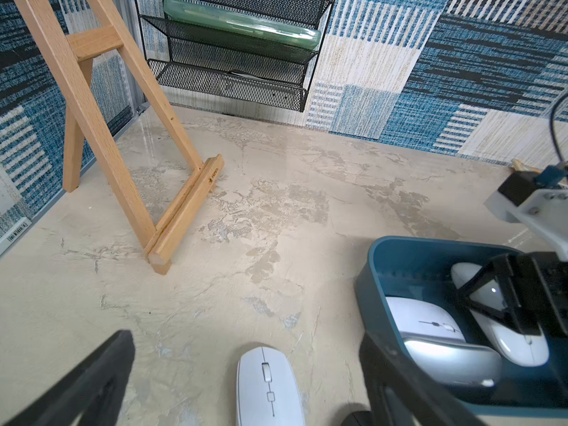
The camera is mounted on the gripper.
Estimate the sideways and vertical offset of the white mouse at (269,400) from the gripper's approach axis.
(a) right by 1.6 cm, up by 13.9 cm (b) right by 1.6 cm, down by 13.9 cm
b
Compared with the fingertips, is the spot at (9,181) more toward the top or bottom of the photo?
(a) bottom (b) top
b
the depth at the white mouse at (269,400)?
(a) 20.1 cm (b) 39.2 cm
a
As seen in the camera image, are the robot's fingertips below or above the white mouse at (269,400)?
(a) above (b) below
a
